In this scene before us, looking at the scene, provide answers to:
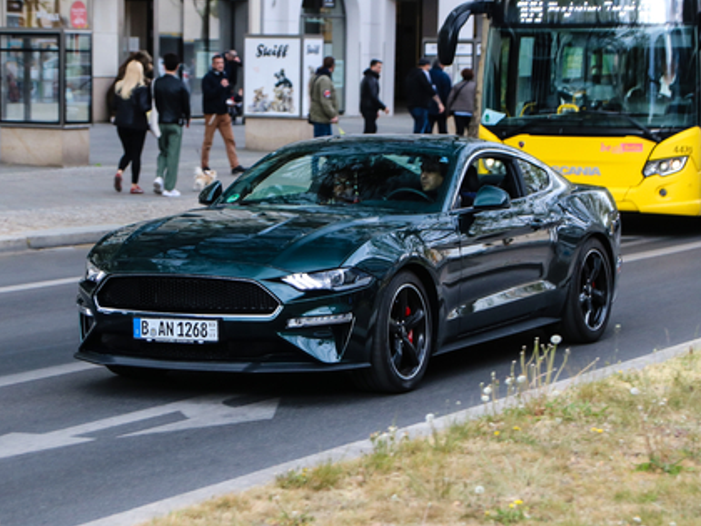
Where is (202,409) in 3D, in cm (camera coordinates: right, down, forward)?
(-75, 75, 773)

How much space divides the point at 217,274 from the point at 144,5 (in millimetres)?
30151

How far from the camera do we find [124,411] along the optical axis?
7694 millimetres

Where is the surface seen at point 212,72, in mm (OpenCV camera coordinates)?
(-2088, -2886, 22958)

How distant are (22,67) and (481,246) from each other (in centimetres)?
1561

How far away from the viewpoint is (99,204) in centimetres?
1847

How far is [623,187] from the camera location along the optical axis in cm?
1693

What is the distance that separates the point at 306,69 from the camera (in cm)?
2782

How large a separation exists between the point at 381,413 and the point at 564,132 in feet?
32.6

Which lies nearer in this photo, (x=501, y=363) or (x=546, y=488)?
(x=546, y=488)

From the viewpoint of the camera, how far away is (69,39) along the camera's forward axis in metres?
23.4

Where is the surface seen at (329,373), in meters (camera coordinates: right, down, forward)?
(-0.11, 0.60, 8.31)

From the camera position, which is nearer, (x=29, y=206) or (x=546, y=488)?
(x=546, y=488)

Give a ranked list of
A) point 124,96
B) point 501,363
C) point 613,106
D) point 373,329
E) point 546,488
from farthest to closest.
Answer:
point 124,96
point 613,106
point 501,363
point 373,329
point 546,488

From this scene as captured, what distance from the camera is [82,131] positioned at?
2354 cm

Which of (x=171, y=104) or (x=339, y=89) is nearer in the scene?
(x=171, y=104)

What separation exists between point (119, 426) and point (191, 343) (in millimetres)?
612

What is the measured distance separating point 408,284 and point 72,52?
16440mm

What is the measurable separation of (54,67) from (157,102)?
374cm

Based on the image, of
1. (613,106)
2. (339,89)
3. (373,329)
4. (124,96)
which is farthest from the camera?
(339,89)

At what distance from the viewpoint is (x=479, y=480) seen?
590 centimetres

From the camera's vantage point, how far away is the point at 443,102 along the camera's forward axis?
2788cm

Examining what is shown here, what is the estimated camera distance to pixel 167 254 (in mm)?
7847
